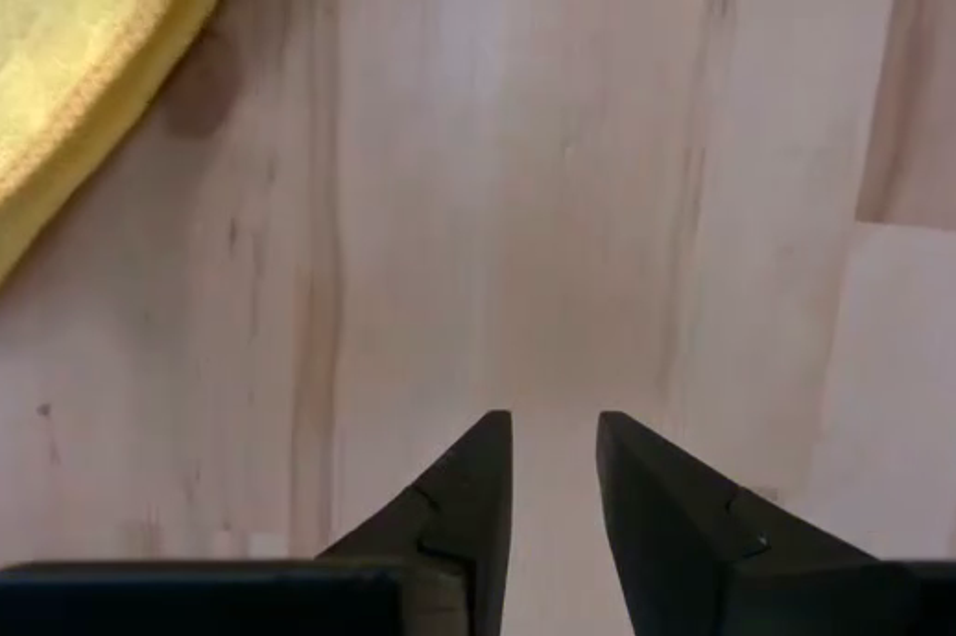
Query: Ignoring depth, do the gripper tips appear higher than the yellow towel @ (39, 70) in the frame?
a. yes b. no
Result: b. no
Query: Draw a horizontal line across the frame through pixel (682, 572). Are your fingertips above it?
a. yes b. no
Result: a. yes
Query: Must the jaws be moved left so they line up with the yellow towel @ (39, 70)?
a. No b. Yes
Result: b. Yes
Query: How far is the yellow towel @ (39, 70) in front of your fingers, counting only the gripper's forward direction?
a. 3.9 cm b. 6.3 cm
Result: a. 3.9 cm
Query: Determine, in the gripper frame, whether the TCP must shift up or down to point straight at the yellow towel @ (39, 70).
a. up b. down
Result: a. up
